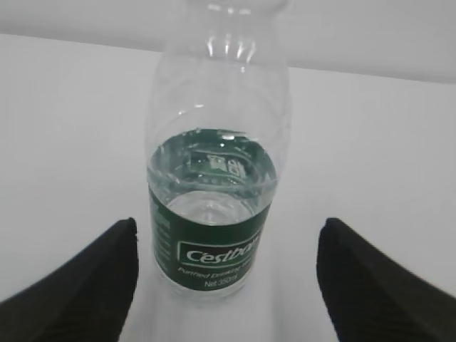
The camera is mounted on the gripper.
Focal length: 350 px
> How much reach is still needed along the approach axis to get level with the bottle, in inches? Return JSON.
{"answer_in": 7.9}
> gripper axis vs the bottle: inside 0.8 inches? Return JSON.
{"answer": false}
